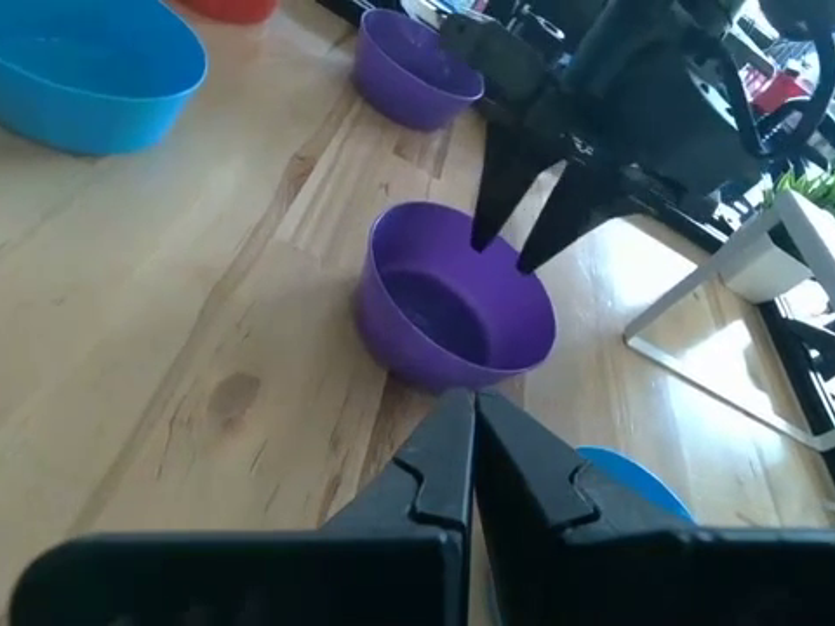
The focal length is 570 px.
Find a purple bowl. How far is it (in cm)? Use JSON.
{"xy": [456, 317], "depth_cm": 35.0}
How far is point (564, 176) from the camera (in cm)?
32.7
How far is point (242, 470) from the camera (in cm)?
22.9
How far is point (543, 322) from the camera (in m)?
0.324
